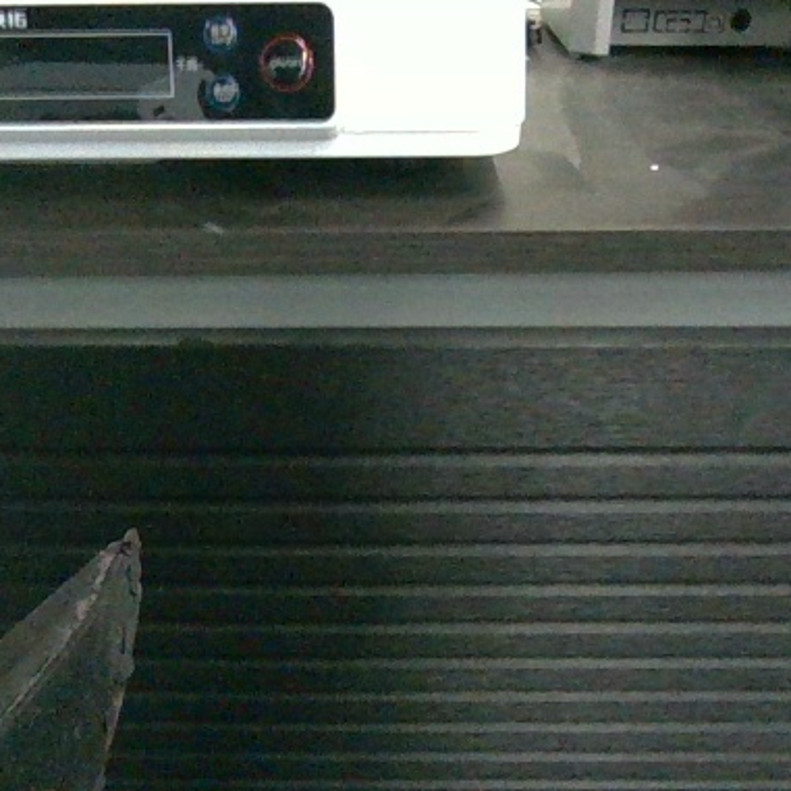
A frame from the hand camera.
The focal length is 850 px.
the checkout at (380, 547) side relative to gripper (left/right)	Left.
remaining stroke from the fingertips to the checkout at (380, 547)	6.6 inches.
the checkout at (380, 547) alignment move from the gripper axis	Left by 0.7 inches; down by 5.7 inches.
